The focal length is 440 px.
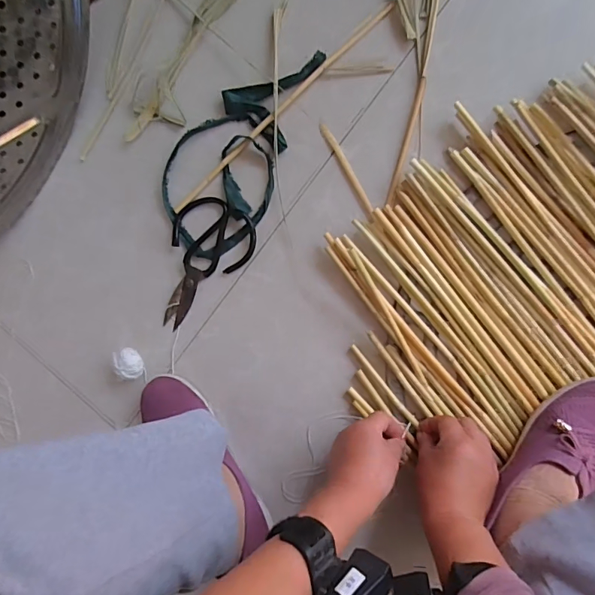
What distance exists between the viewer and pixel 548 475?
419 millimetres

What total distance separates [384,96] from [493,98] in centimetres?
12.2

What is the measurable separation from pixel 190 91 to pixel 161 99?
38 millimetres

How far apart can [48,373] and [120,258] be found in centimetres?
18.3

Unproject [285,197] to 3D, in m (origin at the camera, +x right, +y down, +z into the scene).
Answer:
(-0.015, -0.122, 0.535)

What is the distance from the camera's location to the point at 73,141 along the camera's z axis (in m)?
0.573

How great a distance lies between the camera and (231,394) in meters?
0.556

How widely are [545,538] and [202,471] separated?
1.024ft

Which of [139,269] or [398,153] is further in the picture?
[139,269]

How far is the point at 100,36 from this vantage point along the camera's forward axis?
559 millimetres

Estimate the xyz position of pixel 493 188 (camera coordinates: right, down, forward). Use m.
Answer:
(0.220, -0.123, 0.491)

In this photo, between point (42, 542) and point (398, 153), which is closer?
point (42, 542)

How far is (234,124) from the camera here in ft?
1.797

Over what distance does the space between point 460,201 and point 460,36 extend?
0.622ft

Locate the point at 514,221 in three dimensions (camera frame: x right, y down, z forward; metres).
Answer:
(0.243, -0.086, 0.492)

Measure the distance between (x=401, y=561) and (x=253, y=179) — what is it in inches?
19.32

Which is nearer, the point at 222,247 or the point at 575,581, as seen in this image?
the point at 575,581

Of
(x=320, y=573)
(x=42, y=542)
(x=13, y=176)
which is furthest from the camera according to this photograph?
(x=13, y=176)

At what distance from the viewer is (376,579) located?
32.8 cm

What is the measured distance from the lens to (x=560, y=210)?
1.568ft

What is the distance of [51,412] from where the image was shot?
58.1cm

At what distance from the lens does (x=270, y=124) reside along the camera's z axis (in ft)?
1.757

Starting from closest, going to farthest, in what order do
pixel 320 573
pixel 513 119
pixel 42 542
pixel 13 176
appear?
pixel 42 542
pixel 320 573
pixel 513 119
pixel 13 176
